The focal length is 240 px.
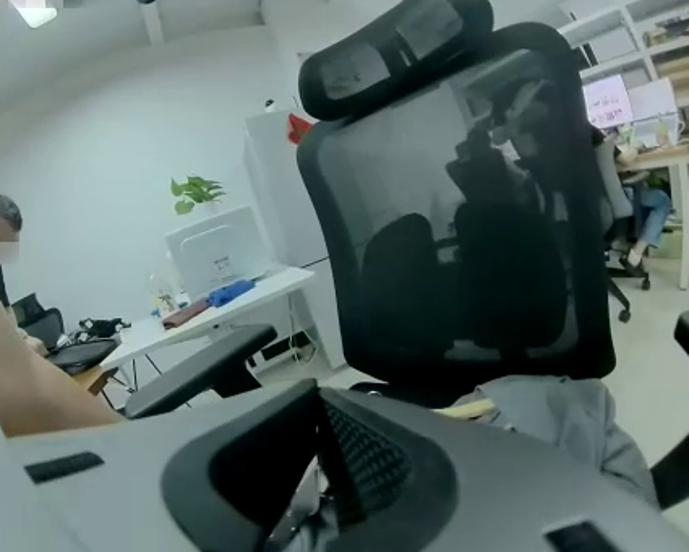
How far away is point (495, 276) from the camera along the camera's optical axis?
327 mm

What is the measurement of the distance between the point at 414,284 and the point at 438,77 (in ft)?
1.130

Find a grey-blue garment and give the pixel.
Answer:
(574, 421)

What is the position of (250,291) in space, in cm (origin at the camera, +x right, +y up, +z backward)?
(-26.1, -4.4, -64.5)

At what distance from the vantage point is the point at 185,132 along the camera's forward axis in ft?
4.269

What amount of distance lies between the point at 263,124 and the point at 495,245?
1.183 metres

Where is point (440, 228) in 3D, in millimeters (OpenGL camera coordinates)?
(147, 72, -361)

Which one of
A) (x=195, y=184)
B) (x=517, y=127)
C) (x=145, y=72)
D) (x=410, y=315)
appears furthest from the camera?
(x=145, y=72)

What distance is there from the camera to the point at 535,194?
27.3cm

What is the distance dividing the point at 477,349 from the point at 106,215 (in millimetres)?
2014

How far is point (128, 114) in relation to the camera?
3.609 ft

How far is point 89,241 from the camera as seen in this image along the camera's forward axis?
1.116 m

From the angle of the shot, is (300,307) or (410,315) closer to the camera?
(410,315)

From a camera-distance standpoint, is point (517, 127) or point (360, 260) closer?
point (517, 127)

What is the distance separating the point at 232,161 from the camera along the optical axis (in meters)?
1.472

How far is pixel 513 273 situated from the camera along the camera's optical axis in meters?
0.311

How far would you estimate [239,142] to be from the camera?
4.813 feet

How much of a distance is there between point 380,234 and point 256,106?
1.711 m
